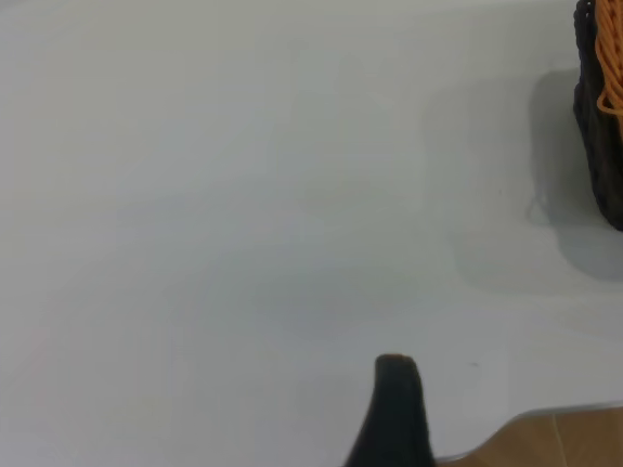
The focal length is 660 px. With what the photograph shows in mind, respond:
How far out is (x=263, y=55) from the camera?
0.648 m

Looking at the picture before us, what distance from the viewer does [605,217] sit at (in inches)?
21.07

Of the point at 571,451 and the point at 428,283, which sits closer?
the point at 428,283

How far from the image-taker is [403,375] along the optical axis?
4.52 inches

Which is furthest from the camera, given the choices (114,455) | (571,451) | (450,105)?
(571,451)

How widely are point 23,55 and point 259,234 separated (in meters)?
0.313

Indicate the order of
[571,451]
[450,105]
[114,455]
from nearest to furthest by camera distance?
[114,455] → [450,105] → [571,451]

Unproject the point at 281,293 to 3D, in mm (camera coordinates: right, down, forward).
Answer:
(-23, 46, 505)

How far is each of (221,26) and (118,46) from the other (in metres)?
0.101

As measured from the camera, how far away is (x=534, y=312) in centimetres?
49.1

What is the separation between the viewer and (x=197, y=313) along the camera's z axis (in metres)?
0.498

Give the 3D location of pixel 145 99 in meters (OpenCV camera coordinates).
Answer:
(-0.152, -0.123, 0.620)

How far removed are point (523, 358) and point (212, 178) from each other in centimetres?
28.9

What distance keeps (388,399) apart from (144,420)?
38.4cm

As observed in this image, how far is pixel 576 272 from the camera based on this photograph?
509 millimetres

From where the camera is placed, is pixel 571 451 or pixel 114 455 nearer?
pixel 114 455

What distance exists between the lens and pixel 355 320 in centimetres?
49.2

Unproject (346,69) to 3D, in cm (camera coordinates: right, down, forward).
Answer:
(3.3, -15.6, 63.6)

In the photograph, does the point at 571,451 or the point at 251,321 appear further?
the point at 571,451

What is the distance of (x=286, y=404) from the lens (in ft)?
1.501

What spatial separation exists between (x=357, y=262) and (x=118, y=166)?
22.4cm

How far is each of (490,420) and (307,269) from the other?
174 mm

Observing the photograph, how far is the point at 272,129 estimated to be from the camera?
597 millimetres
